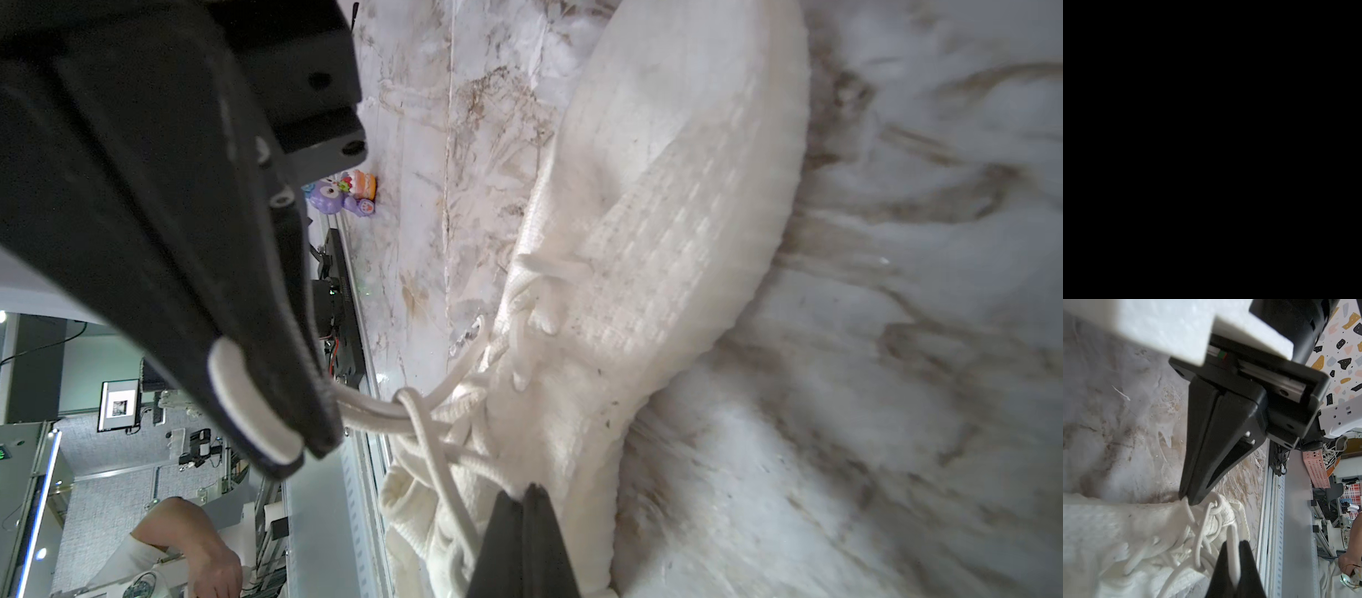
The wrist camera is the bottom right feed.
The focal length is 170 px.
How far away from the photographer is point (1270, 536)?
0.356m

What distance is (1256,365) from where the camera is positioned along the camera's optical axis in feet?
0.318

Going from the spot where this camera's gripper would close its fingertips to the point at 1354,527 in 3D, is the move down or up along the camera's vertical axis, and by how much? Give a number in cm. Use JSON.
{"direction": "down", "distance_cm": 31.4}

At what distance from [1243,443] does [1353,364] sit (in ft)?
2.342

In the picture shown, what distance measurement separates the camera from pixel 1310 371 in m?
0.081

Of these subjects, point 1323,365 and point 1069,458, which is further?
point 1323,365

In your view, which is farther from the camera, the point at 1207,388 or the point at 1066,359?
the point at 1066,359

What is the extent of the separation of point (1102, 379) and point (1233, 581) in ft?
0.583

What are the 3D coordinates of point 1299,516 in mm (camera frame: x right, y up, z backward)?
(315, -231, -555)

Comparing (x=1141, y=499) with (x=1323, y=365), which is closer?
(x=1141, y=499)

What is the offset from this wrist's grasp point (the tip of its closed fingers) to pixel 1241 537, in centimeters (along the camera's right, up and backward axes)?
(3.0, -6.7, -14.2)

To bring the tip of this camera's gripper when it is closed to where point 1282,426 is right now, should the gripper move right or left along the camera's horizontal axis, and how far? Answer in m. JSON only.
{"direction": "right", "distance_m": 0.037}

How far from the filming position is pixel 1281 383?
0.089 metres

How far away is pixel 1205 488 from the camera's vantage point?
0.117 meters

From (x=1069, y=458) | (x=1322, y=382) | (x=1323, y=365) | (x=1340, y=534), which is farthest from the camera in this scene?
(x=1340, y=534)

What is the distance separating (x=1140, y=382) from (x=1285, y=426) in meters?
0.157

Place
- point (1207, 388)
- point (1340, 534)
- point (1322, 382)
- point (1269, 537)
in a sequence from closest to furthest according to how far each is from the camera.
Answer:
point (1322, 382)
point (1207, 388)
point (1269, 537)
point (1340, 534)

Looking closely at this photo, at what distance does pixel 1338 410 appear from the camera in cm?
35.3

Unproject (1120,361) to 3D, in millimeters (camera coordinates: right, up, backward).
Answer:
(-86, 79, -180)

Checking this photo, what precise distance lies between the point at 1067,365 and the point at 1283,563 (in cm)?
48.8

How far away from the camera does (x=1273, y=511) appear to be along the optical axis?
388 millimetres

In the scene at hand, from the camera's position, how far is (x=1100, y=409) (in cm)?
15.8

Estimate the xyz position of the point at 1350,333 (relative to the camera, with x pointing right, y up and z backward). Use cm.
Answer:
(45.7, 35.6, -50.7)

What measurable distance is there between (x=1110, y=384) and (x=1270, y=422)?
0.480 ft

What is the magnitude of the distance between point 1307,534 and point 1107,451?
72.0 centimetres

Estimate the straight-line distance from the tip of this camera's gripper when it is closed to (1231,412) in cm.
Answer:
7.3

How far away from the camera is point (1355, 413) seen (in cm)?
31.9
